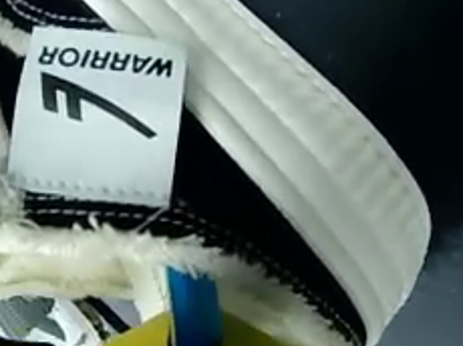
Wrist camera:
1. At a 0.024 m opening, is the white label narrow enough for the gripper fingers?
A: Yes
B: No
B: No
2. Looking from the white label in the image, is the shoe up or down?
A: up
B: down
B: down
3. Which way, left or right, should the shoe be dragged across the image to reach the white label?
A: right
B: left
B: left
